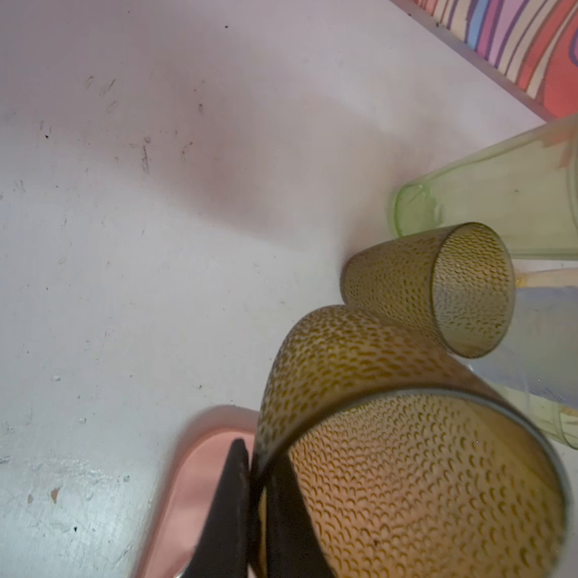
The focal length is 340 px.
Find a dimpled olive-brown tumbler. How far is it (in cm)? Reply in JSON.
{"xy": [405, 477], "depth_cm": 10.6}
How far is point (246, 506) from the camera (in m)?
0.069
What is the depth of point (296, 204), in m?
0.269
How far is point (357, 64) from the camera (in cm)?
29.5
